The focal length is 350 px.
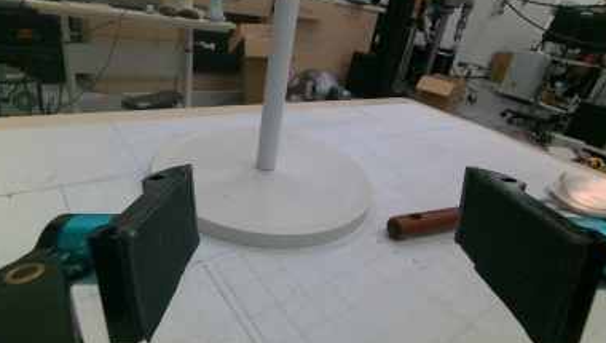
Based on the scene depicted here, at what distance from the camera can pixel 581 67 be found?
3.372 meters

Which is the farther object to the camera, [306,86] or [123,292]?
[306,86]

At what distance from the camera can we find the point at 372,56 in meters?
3.125

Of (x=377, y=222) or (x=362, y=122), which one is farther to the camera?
(x=362, y=122)

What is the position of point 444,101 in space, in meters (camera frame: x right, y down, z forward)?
(1.140, -0.569, 2.821)

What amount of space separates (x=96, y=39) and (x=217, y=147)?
2.254 meters

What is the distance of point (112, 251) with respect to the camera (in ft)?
0.203

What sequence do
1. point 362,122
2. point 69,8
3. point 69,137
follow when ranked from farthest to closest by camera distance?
1. point 69,8
2. point 362,122
3. point 69,137

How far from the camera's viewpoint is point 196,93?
2620mm

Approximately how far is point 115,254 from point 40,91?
5.743 feet

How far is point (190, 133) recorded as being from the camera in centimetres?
38.2

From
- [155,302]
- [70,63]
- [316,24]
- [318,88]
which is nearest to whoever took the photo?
[155,302]

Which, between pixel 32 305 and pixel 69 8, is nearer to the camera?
pixel 32 305

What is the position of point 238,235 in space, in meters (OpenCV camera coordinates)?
(-0.047, 0.046, 0.249)

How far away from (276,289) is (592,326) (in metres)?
0.218

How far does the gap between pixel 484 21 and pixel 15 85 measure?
493.8 cm

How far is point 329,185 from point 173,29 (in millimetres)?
2284

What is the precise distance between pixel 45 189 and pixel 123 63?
5.912 ft

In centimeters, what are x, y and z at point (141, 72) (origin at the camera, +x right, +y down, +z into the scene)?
(-89.0, -54.4, 186.9)

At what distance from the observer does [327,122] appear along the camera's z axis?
53.8 cm

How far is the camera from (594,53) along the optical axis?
10.357 feet

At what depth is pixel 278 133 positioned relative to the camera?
0.321 m

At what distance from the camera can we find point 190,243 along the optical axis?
0.094 m
